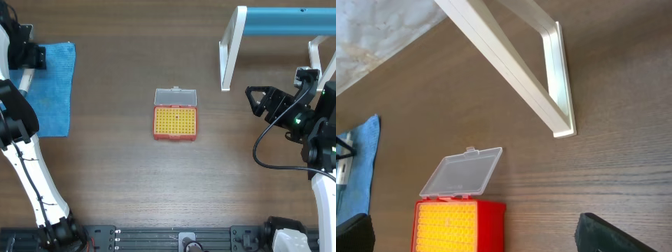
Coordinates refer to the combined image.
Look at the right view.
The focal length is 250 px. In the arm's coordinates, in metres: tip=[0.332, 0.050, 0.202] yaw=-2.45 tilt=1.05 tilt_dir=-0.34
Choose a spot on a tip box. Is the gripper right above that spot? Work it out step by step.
Tip box: pixel (461, 233)
Going straight down, the gripper lands at: (617, 227)
Gap right in the image ≈ -0.162 m
Gap up in the image ≈ -0.010 m
Image right, in the arm's axes = (cos(yaw), sin(yaw)) = (cos(-2.45), sin(-2.45)) = (-0.770, -0.638)
Image up, in the arm's axes = (-sin(yaw), cos(yaw)) = (0.638, -0.770)
Move = gap right × image right + gap up × image up = -0.162 × (-0.770, -0.638) + (-0.010) × (0.638, -0.770) = (0.118, 0.111) m
Goal = tip + move = (0.332, 0.050) + (0.118, 0.111) = (0.450, 0.161) m
Distance to move = √(0.118² + 0.111²) = 0.162 m
Lined up (within 0.02 m)? 0.162 ≥ 0.02, so no
